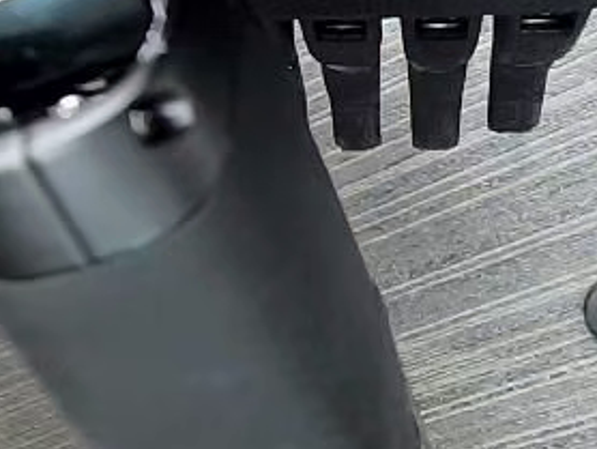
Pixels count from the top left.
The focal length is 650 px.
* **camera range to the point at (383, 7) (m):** 0.098
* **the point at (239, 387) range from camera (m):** 0.066
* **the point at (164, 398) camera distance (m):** 0.066
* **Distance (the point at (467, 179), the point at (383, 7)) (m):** 0.546
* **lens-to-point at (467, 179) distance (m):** 0.623
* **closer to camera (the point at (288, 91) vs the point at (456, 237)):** point at (288, 91)
